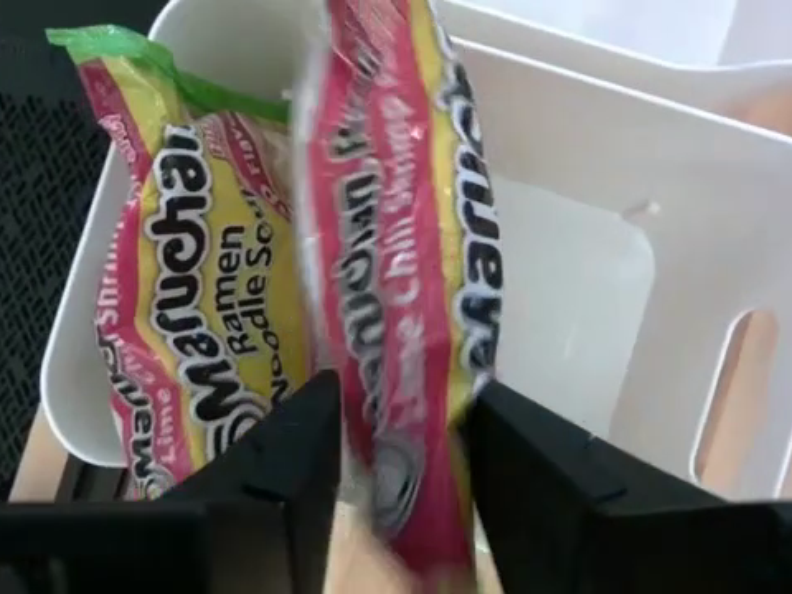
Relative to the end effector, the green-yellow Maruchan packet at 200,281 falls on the left.
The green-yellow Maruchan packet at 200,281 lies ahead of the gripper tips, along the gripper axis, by 3 centimetres.
